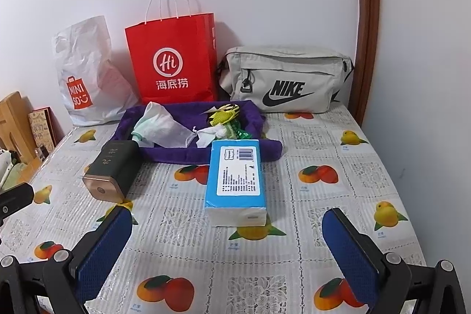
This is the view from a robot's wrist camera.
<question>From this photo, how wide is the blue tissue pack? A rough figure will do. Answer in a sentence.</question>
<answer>I'd estimate 87 millimeters.</answer>
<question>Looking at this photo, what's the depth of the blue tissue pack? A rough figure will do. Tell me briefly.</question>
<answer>Close to 318 millimeters.</answer>
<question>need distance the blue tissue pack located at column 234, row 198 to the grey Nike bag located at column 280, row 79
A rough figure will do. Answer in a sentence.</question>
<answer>I'd say 372 millimeters.</answer>
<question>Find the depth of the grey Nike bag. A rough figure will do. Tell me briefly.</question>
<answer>Somewhere near 564 millimeters.</answer>
